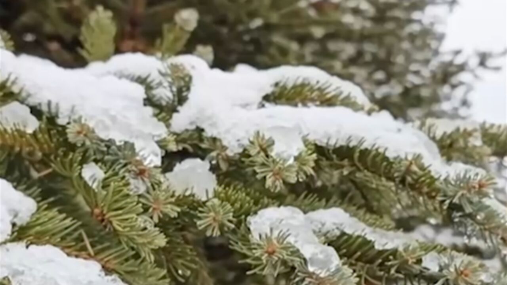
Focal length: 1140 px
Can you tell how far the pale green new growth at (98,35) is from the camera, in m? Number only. 0.888
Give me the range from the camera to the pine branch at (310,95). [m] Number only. 0.821
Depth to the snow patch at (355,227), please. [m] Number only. 0.723
